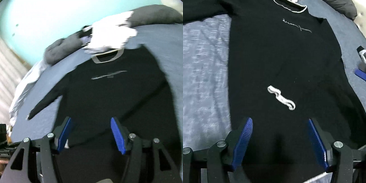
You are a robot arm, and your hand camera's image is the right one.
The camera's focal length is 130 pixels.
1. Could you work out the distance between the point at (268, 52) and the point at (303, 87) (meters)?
0.111 m
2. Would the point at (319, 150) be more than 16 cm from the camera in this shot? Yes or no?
No.
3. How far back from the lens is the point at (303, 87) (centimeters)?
Approximately 28.0 cm.
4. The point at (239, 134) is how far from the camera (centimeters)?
Somewhere near 8.9 cm.
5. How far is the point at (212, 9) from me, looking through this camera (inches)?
Maybe 8.8 in.
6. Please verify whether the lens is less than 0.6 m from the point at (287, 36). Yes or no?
Yes.
